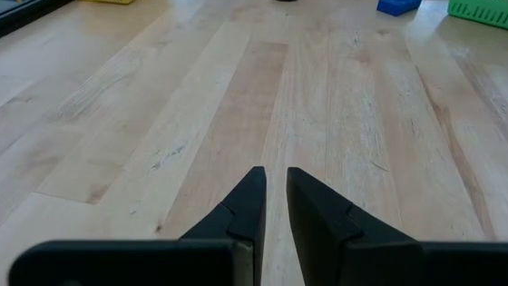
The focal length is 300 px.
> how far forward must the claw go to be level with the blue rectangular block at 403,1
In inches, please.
14 in.
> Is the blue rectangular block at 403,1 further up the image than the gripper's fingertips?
Yes.
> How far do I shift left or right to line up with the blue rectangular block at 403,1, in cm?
22 cm to the right, more or less.
